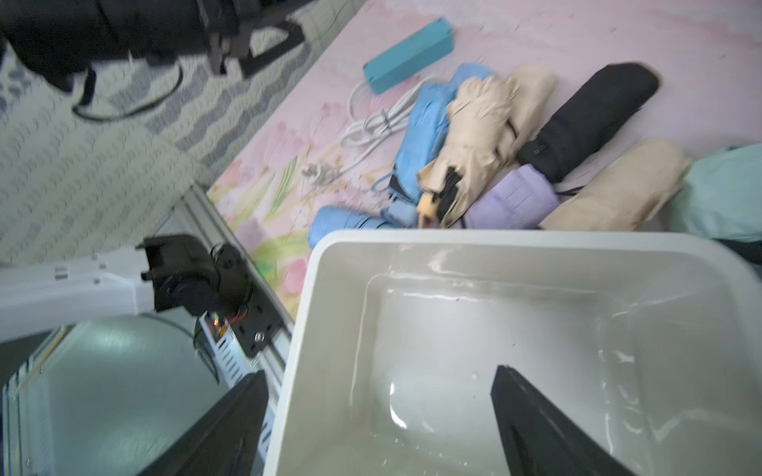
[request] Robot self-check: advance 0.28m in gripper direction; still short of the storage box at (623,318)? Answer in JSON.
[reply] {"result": false}
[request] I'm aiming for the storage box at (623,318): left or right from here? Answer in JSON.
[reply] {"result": "right"}
